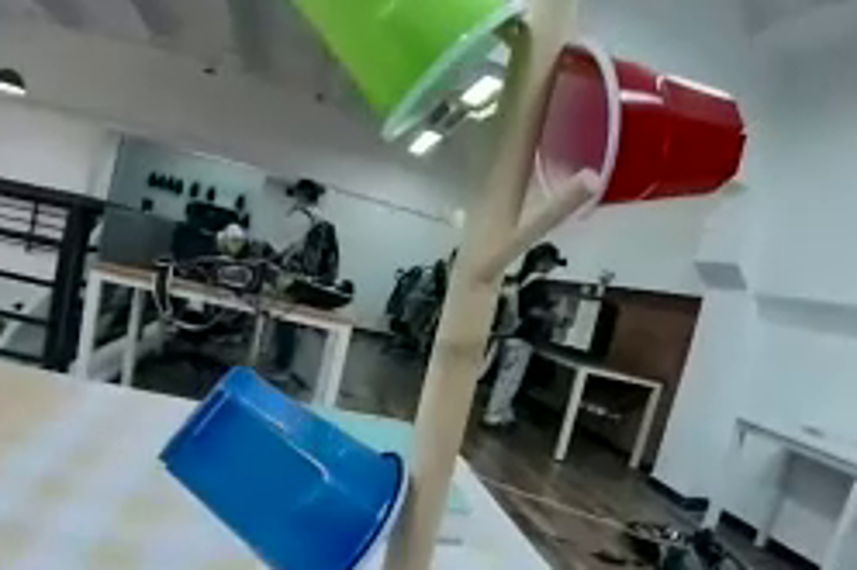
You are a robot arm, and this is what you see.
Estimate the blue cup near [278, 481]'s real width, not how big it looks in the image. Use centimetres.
5.4 cm
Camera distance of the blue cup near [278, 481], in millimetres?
The camera is 175 mm from the blue cup near [278, 481].
